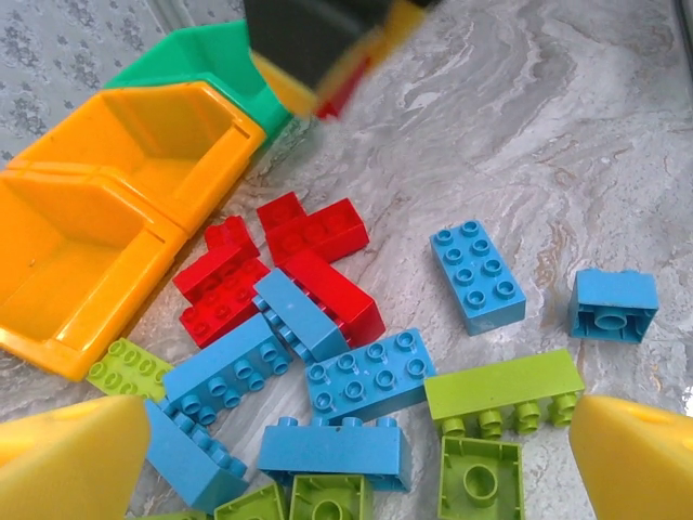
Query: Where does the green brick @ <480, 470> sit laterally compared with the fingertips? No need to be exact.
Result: That's 50 mm to the right.
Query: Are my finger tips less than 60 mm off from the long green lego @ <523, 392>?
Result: no
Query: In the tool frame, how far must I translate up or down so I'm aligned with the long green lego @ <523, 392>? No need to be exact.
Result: Go 54 mm down.
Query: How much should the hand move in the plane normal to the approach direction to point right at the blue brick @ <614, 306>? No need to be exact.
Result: The gripper should go 116 mm to the right and 29 mm down.
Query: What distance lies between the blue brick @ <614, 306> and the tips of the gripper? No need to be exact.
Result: Around 153 mm to the blue brick @ <614, 306>.
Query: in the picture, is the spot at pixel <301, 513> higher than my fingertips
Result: No.
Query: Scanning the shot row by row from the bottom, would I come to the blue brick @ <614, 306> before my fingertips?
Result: No.
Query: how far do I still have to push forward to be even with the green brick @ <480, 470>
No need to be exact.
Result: About 50 mm, forward only.
